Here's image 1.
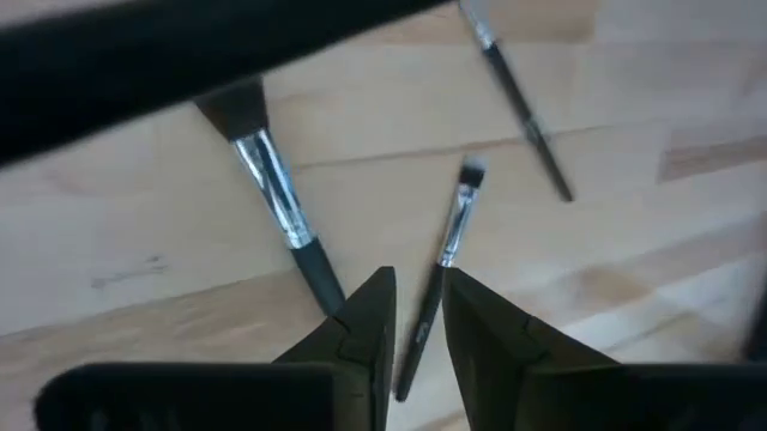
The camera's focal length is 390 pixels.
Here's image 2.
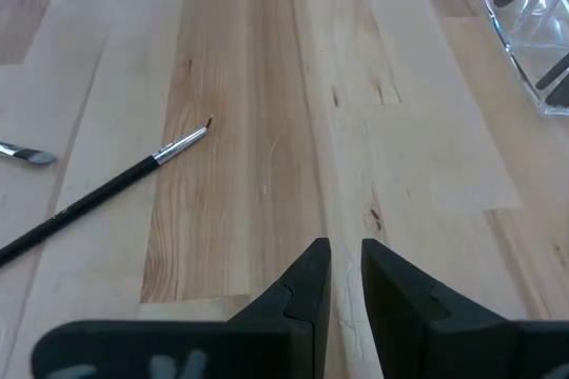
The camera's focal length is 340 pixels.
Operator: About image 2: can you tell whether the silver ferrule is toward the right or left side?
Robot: Left
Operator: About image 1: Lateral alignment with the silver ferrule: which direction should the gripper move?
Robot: Left
